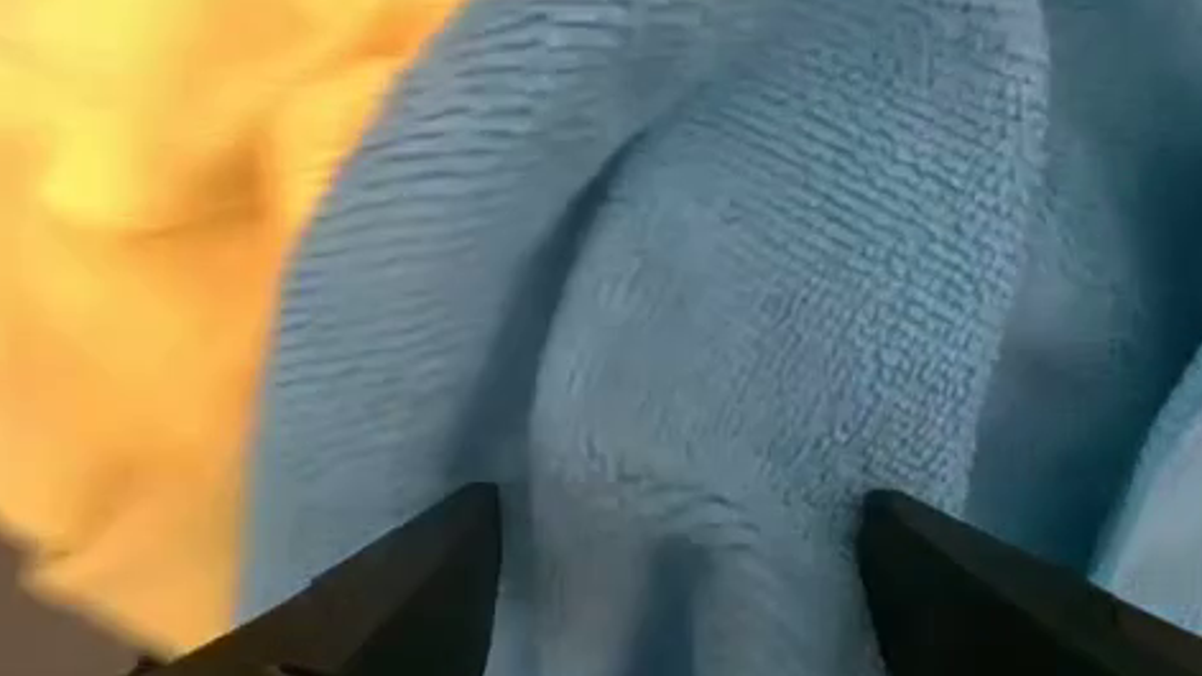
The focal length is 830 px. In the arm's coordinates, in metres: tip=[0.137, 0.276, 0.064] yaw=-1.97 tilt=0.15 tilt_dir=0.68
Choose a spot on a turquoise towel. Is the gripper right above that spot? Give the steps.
Turquoise towel: pixel (815, 371)
Spot straight below the gripper: (692, 517)
Error right in the picture ≈ 0.014 m
Error up in the picture ≈ 0.020 m
Picture right, in the arm's axes = (cos(yaw), sin(yaw)) = (cos(-1.97), sin(-1.97)) = (-0.389, -0.921)
Picture up, in the arm's axes = (-sin(yaw), cos(yaw)) = (0.921, -0.389)
Move = error right * picture right + error up * picture up = 0.014 * (-0.389, -0.921) + 0.020 * (0.921, -0.389) = (0.013, -0.021) m
Target = tip + move = (0.137, 0.276) + (0.013, -0.021) = (0.150, 0.255) m
Length of the move = sqrt(0.013^2 + (-0.021)^2) = 0.025 m
Lined up (within 0.02 m)? 0.025 >= 0.02, so no
